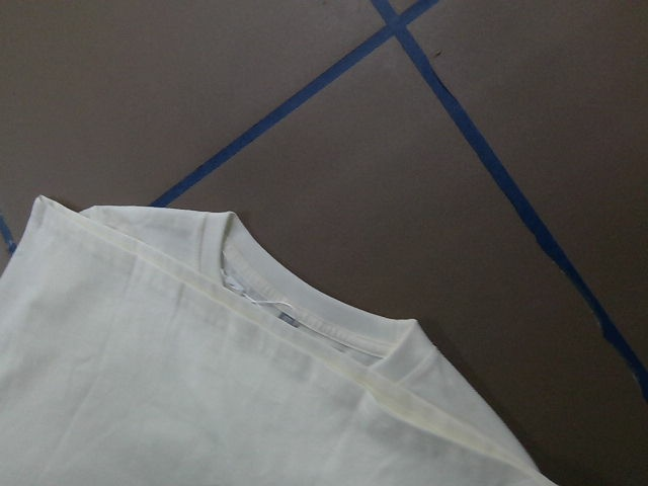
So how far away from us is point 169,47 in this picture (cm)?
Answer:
40.1
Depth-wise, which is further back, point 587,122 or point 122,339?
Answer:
point 122,339
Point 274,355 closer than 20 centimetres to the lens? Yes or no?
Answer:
No
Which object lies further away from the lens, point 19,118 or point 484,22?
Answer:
point 19,118
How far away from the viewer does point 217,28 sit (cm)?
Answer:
38.9
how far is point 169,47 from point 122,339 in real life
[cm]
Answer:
25.1
